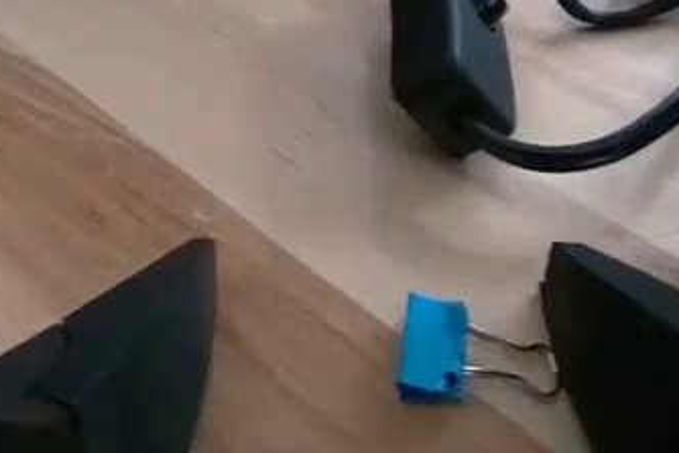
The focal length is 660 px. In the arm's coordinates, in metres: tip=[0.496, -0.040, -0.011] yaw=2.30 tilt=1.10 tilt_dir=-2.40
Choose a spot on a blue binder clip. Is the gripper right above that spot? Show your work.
Blue binder clip: at (436, 368)
Where the gripper would land: (387, 279)
Gap right in the picture ≈ 0.006 m
Gap up in the picture ≈ -0.017 m
Picture right, in the arm's axes = (cos(yaw), sin(yaw)) = (cos(2.30), sin(2.30)) = (-0.666, 0.746)
Picture up, in the arm's axes = (-sin(yaw), cos(yaw)) = (-0.746, -0.666)
Move = gap right × picture right + gap up × picture up = 0.006 × (-0.666, 0.746) + (-0.017) × (-0.746, -0.666) = (0.009, 0.016) m
Target = tip + move = (0.496, -0.040) + (0.009, 0.016) = (0.505, -0.024) m
Length of the move = √(0.009² + 0.016²) = 0.018 m
Lined up (within 0.02 m)? 0.018 < 0.02, so yes
